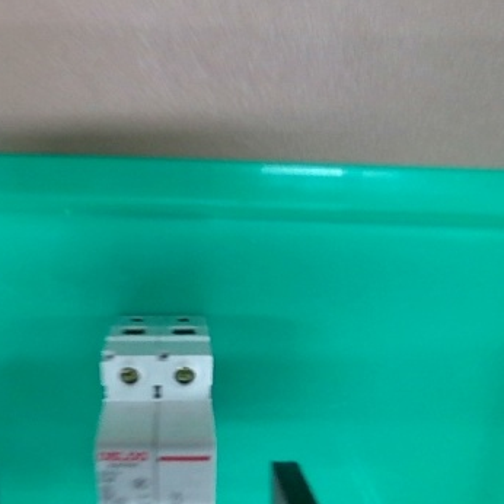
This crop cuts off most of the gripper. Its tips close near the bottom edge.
**Question:** Robot: what's my move to the boxy white circuit breaker in my own frame, on all axes?
**Answer:** It's 7 mm to the right, 5 mm up and 2 mm forward.

